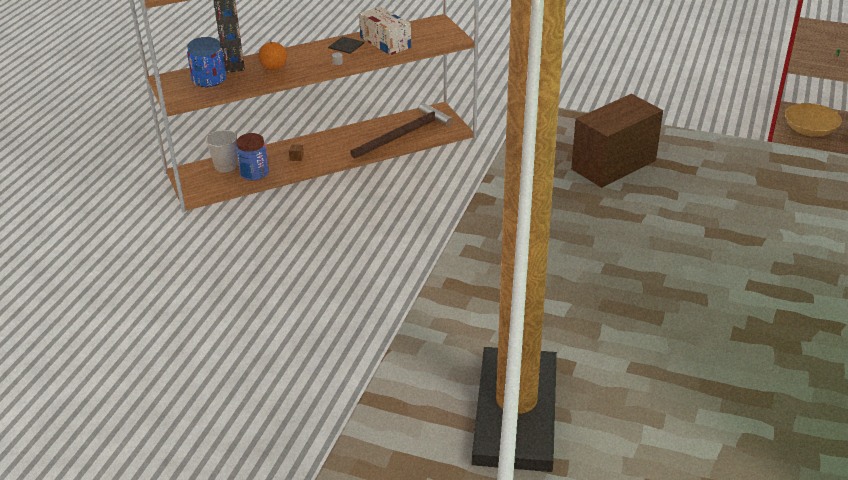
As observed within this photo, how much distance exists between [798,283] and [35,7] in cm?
318.5

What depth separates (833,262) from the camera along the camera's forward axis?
843mm

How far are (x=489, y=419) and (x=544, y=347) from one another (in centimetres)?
9.8

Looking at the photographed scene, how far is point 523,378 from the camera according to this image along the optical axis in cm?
67.7

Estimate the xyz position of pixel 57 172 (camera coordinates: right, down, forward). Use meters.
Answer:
(-0.947, -0.174, 2.648)

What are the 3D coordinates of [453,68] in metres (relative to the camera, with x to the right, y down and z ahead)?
(0.088, -0.512, 3.058)

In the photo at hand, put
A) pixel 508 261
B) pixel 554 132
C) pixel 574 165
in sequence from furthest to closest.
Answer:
pixel 574 165 → pixel 508 261 → pixel 554 132

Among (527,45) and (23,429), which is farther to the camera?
(23,429)

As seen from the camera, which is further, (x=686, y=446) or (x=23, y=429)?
(x=23, y=429)

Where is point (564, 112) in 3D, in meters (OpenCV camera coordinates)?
(0.143, -0.130, 1.041)

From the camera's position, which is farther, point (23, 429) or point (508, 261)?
point (23, 429)

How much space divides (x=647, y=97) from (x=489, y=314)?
2231 millimetres

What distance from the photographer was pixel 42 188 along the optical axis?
2591mm

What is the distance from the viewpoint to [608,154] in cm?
91.4

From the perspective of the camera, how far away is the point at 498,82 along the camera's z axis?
2986mm

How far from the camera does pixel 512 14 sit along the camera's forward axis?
0.529 meters

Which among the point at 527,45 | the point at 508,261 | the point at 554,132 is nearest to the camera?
the point at 527,45

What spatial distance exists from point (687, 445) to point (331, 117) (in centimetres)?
224.8

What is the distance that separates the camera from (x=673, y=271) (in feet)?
2.748

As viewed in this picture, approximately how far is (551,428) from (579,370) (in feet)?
0.250

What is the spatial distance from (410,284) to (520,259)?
1.803m

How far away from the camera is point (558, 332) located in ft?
2.566

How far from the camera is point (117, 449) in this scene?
190.5 centimetres
